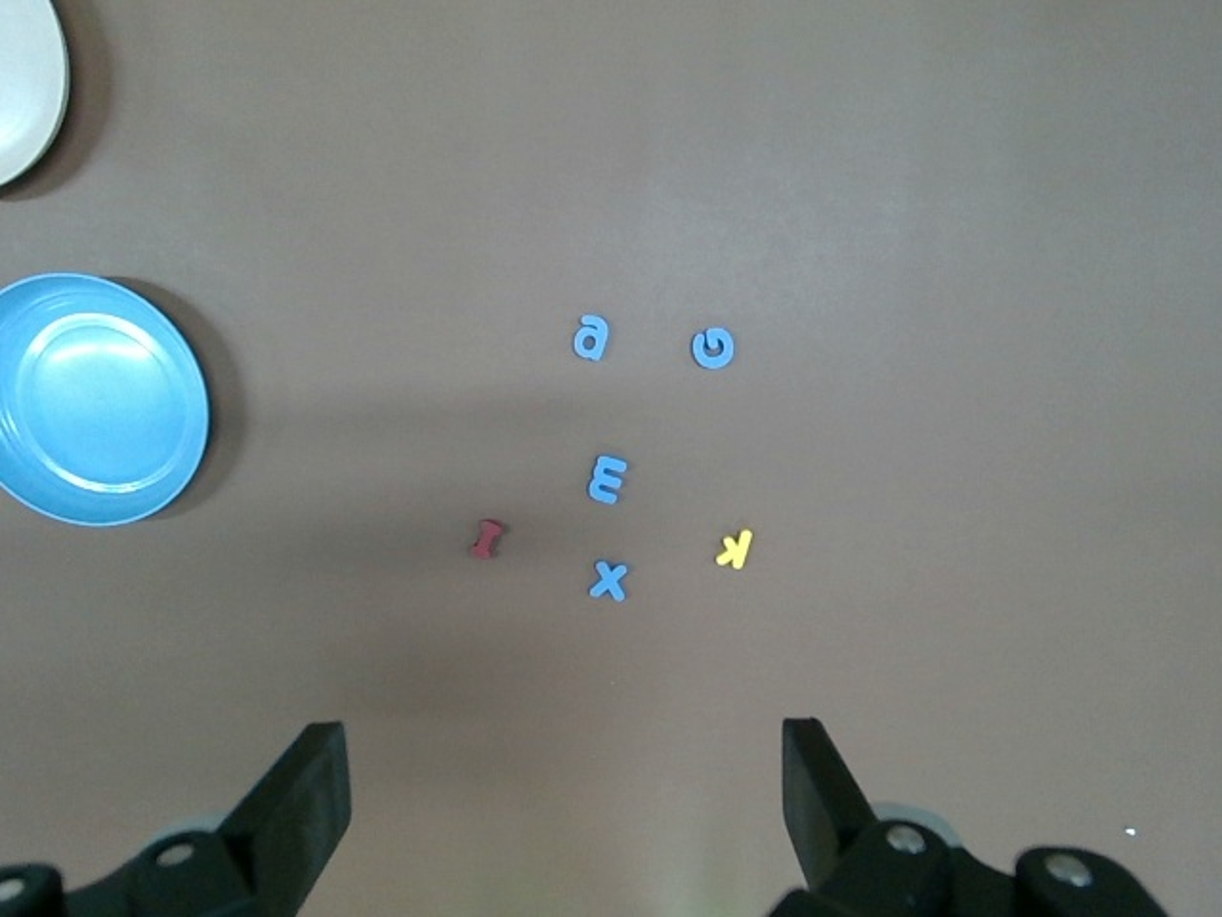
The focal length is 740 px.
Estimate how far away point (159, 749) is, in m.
0.66
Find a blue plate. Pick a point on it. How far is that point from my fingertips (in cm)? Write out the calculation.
Where the fingertips would meet: pixel (567, 730), depth ≈ 16.4 cm
Blue plate: pixel (104, 396), depth ≈ 58.8 cm
Forward = object depth - fingertip depth = 58.8 - 16.4 = 42.4 cm
Right of the fingertips ≈ -40.0 cm
Down from the fingertips ≈ -11.2 cm
Distance = √(forward² + right² + down²) = √(42.4² + (-40.0)² + (-11.2)²) = 59.4 cm
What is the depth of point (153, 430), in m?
0.59
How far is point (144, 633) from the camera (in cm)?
64.1
